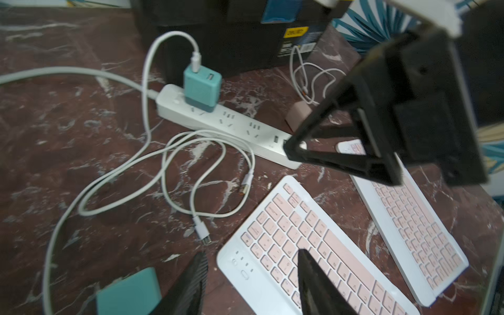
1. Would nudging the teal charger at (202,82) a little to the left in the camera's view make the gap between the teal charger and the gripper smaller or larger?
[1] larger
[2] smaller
[1]
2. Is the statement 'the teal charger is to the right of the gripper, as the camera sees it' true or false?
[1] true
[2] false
[2]
